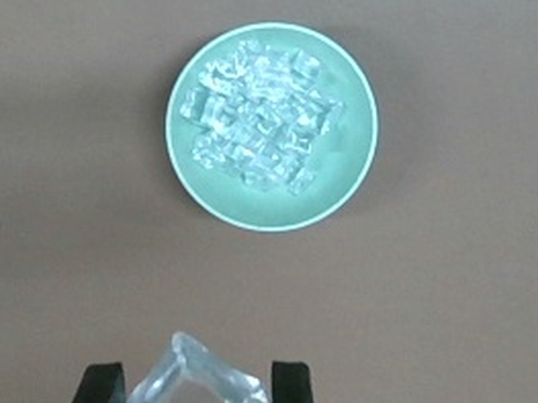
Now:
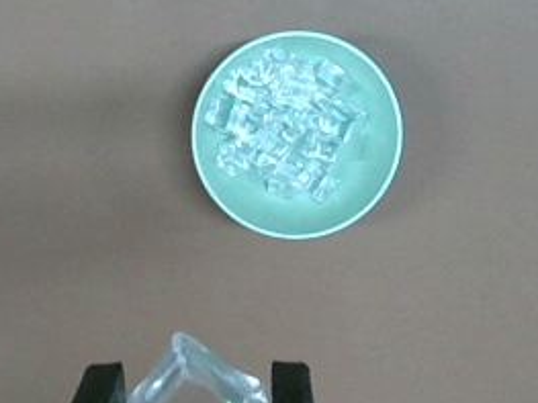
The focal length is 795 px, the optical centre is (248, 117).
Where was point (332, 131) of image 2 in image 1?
[309, 123]
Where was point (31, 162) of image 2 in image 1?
[9, 157]
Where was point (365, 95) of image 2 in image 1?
[340, 86]
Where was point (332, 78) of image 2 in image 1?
[308, 70]
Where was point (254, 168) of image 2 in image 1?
[230, 161]
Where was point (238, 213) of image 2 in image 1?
[215, 207]
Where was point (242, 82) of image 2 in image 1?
[217, 75]
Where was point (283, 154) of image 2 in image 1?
[259, 146]
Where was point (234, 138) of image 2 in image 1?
[209, 130]
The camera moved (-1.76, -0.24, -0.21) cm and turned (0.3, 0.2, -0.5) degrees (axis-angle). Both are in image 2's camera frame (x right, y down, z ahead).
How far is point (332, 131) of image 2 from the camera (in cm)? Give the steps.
In image 1: (309, 123)
Lens distortion: small
With the camera's turn undone = (309, 123) rotated by (-0.3, -0.2, 0.5) degrees = (306, 128)
Disparity in x = 306 - 332 = -26 px
Pixels from centre = 306 - 248 = 58 px
Depth = (focal length × move right - pixels from centre × move ahead) / disparity = (795 × (-1.76) - 58 × (-0.21)) / (-26) = (-1399.2 - (-12.18)) / (-26) = -1387.02 / (-26) = 53.3 cm
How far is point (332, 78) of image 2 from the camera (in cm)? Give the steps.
In image 1: (308, 70)
Lens distortion: small
With the camera's turn undone = (308, 70) rotated by (-0.3, -0.2, 0.5) degrees = (306, 75)
Disparity in x = 306 - 332 = -26 px
Pixels from centre = 306 - 248 = 58 px
Depth = (focal length × move right - pixels from centre × move ahead) / disparity = (795 × (-1.76) - 58 × (-0.21)) / (-26) = (-1399.2 - (-12.18)) / (-26) = -1387.02 / (-26) = 53.3 cm
